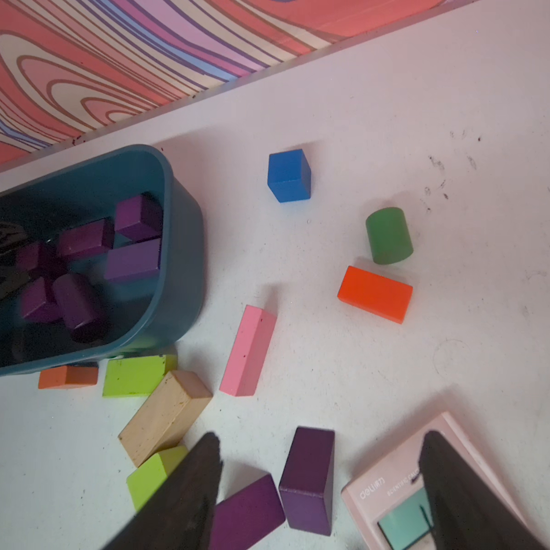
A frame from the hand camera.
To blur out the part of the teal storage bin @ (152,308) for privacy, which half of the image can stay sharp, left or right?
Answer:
Right
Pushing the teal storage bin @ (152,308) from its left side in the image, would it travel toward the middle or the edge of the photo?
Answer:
The middle
